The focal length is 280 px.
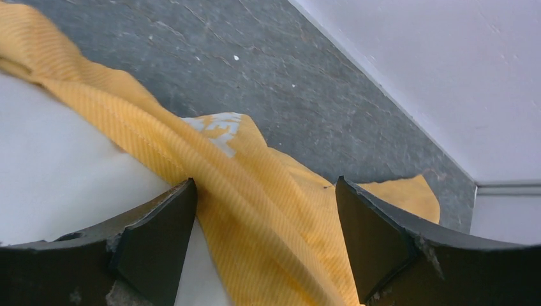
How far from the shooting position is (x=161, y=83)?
331mm

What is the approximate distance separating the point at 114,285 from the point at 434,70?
0.548m

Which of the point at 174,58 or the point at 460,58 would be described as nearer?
the point at 174,58

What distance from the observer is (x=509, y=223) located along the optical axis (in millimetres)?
614

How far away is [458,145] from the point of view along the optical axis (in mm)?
602

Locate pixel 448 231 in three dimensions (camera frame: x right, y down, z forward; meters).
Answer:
(0.053, 0.023, 0.081)

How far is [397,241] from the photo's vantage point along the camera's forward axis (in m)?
0.079

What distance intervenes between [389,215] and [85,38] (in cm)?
34.9

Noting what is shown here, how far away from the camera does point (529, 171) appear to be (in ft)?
1.930

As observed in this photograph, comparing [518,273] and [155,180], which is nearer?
[518,273]

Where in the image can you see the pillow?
[57, 166]

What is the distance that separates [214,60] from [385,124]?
338 mm

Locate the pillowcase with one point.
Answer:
(255, 210)

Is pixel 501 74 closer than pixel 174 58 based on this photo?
No

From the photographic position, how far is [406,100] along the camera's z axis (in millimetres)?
550

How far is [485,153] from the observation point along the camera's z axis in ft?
1.948

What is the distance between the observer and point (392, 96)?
54.2 cm

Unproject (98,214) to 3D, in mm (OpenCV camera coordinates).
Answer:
(-85, 30, 136)

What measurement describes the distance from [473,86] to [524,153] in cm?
21.8
